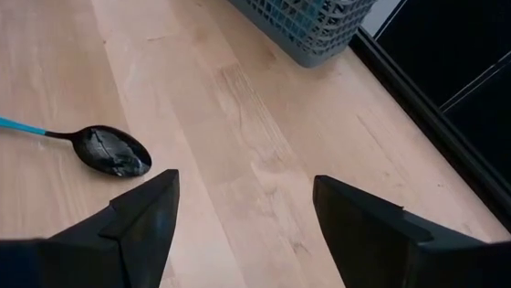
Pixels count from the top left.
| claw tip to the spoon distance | 171 mm |
